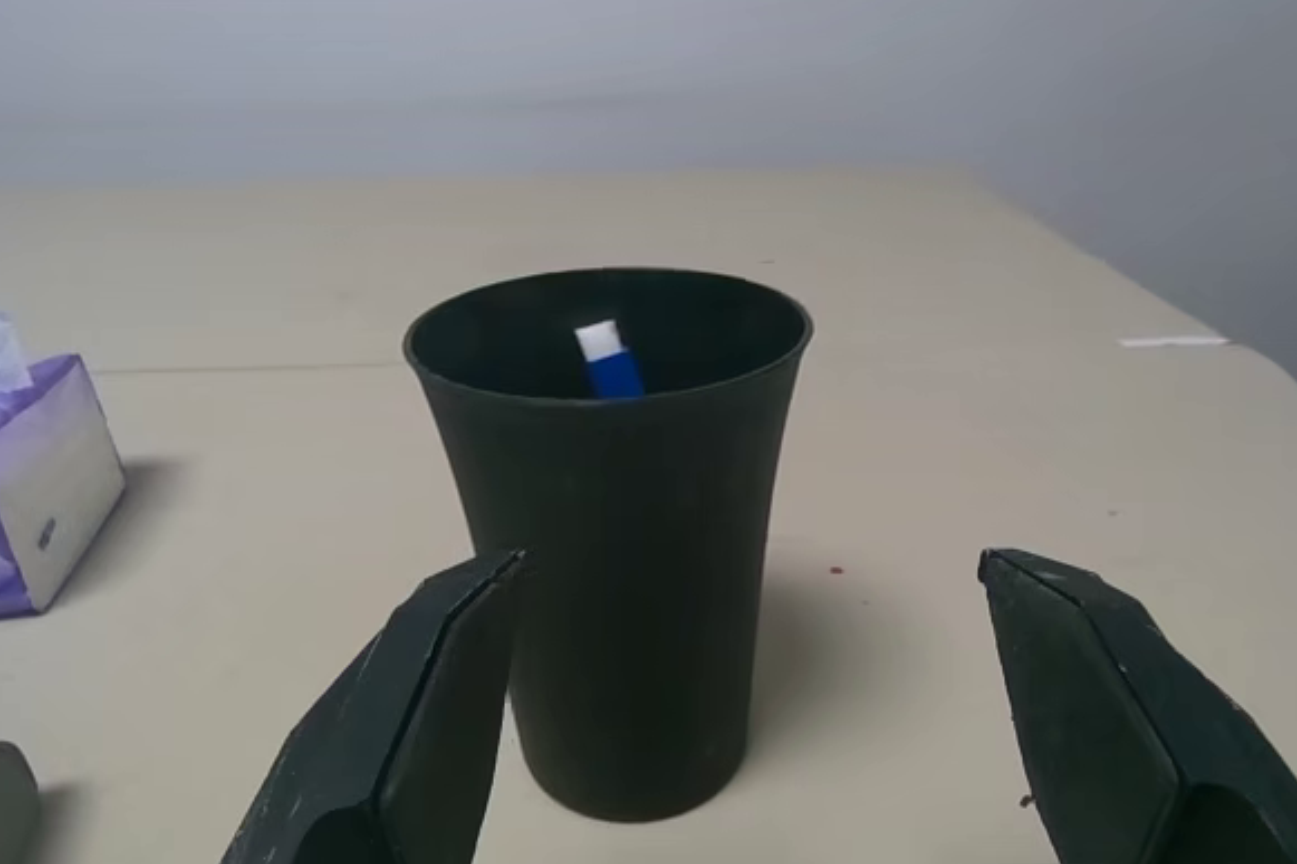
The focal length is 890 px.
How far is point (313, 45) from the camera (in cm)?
113.6
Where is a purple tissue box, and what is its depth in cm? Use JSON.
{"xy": [34, 481], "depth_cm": 29.6}
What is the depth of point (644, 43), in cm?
112.8
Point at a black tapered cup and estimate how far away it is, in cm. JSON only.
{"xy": [610, 559], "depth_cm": 16.7}
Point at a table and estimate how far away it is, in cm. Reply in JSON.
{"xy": [967, 440], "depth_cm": 38.5}
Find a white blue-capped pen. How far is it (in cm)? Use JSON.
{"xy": [606, 365], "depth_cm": 21.2}
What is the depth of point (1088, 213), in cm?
128.6
